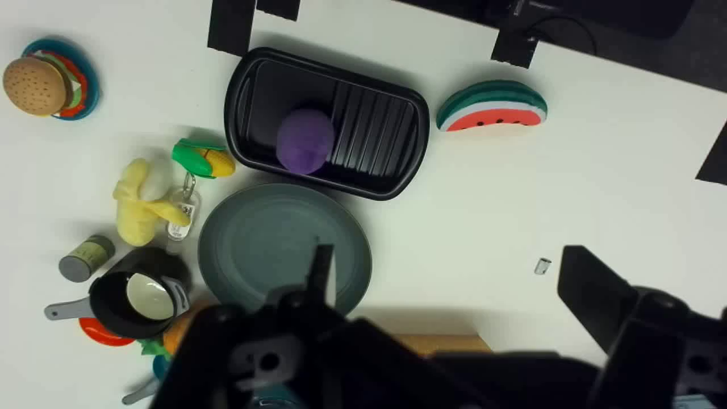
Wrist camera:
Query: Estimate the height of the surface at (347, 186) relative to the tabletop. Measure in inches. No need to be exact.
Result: 1 inch
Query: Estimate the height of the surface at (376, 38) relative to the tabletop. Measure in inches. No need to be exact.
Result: 0 inches
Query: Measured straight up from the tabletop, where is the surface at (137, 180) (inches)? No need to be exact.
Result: 2 inches
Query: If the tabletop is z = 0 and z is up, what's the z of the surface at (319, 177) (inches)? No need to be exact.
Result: 1 inch
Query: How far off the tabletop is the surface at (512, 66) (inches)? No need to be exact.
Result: 0 inches
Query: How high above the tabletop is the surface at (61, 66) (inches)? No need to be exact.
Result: 1 inch
